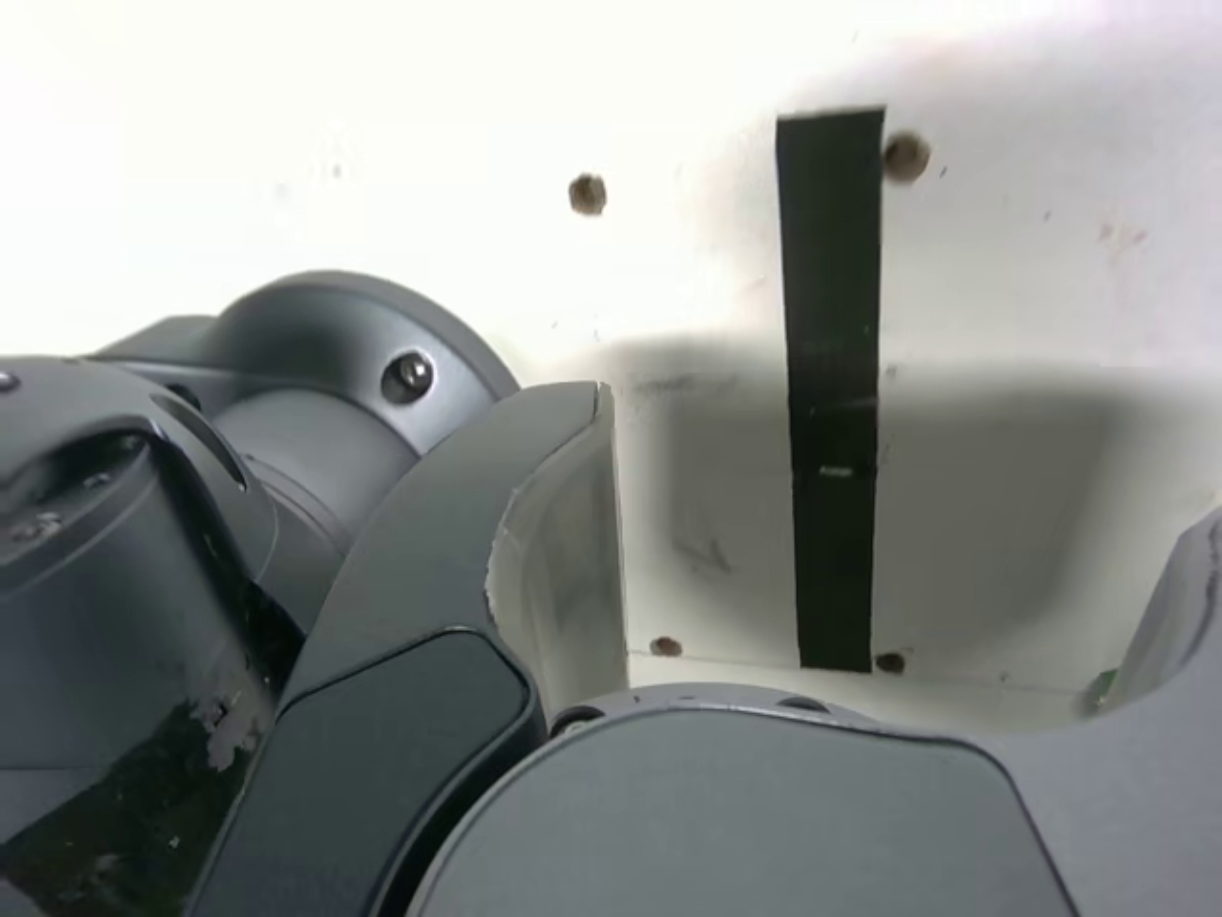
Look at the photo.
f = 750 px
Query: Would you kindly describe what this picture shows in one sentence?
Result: Grey robotic gripper parts are seen close up over a white surface that has several small holes and a long, dark strip on it.
Query: will need to grip the strip at <833, 384>, how wide is it
Result: approximately 1.9 cm
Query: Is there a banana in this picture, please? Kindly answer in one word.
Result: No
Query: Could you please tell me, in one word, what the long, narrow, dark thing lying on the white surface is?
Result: Strip
